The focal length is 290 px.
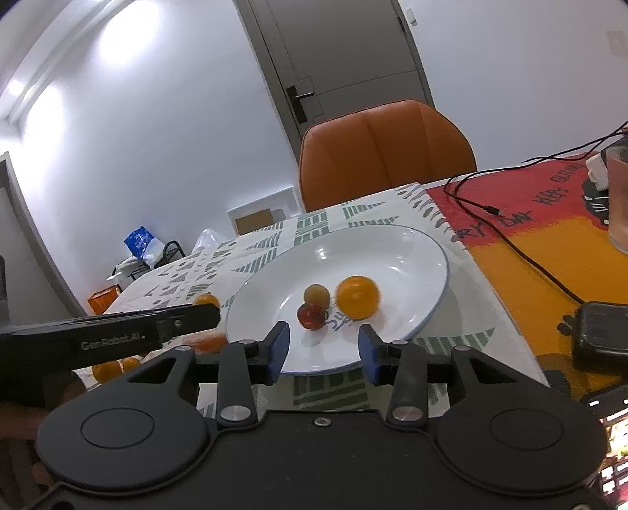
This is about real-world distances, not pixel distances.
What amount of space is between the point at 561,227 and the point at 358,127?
61.0cm

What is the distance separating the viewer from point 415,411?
57 mm

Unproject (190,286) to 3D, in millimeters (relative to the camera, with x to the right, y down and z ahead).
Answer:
(-211, 44, 435)

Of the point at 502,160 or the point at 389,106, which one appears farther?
the point at 502,160

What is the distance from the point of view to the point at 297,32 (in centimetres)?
129.3

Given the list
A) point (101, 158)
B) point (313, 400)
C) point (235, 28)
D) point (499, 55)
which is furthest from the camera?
point (101, 158)

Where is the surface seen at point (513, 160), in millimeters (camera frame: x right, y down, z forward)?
(733, -378, 902)

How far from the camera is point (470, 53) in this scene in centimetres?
83.6

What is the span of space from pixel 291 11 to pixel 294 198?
3.847 ft

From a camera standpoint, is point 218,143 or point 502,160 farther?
point 218,143

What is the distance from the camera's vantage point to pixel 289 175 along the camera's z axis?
170.2 cm

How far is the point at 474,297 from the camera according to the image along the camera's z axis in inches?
8.45

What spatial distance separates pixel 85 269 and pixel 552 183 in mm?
3087

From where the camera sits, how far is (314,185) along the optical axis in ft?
2.311

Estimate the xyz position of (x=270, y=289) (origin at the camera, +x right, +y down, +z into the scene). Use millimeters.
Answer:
(-56, 33, 313)

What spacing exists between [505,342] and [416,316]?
0.069 m

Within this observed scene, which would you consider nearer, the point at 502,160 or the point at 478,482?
the point at 478,482

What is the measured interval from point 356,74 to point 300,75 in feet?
1.045

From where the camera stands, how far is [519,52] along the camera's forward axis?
0.560 meters

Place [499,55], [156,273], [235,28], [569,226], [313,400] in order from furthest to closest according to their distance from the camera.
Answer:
1. [235,28]
2. [499,55]
3. [156,273]
4. [569,226]
5. [313,400]

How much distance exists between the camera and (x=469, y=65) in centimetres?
89.1

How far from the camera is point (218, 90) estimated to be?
1.456 m

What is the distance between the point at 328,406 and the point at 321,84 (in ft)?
5.447
